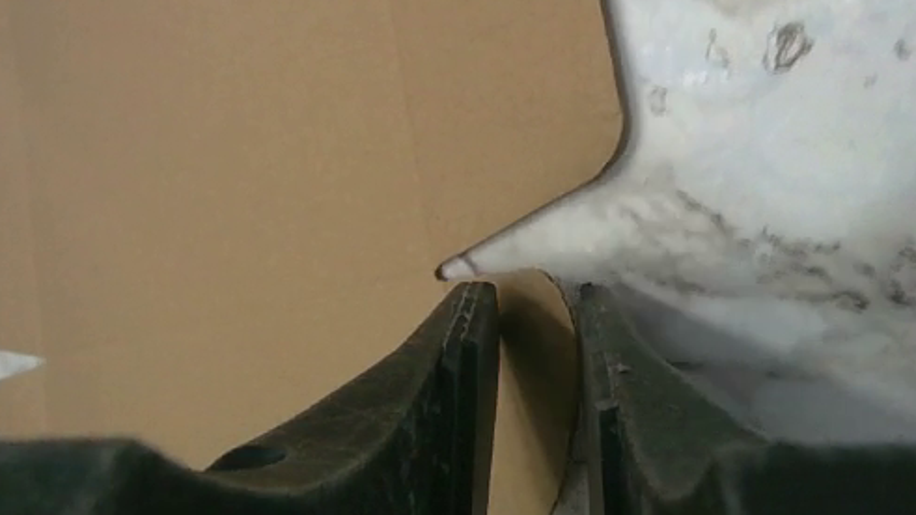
The cardboard at x=284, y=53 lies ahead of the gripper tips, along the gripper axis, by 9 cm.
Measured sideways from the fingers, the position of the cardboard at x=284, y=53 is 7 cm left.
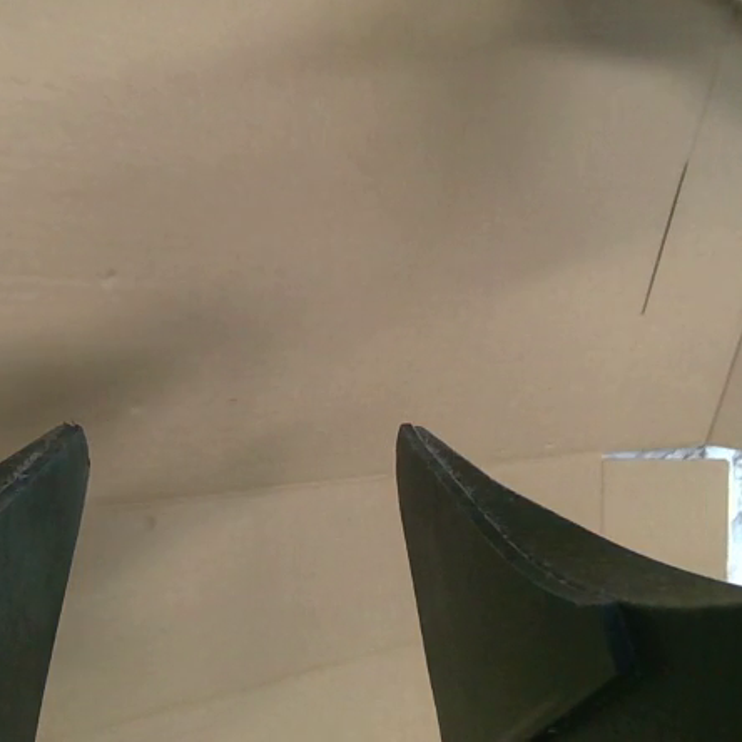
The cardboard at x=383, y=182 lies ahead of the gripper tips, along the gripper axis, by 10 cm.
Measured sideways from the fingers, the position of the cardboard at x=383, y=182 is 4 cm right.
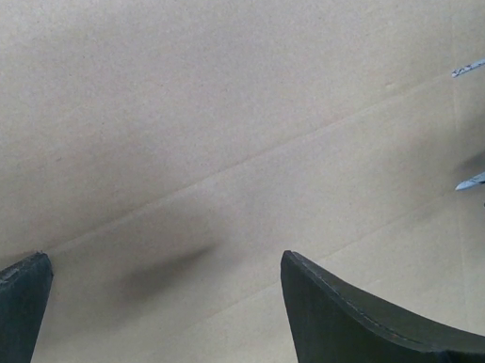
The cardboard at x=161, y=129 lies ahead of the gripper tips, along the gripper axis, by 4 cm.
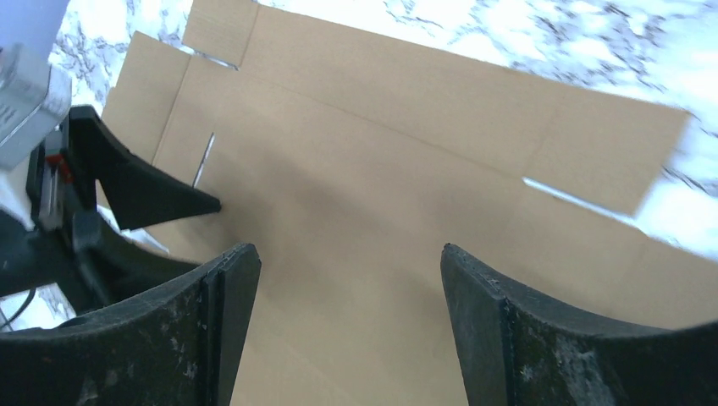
The cardboard at x=384, y=135 lies ahead of the gripper tips, along the gripper axis, by 12 cm.
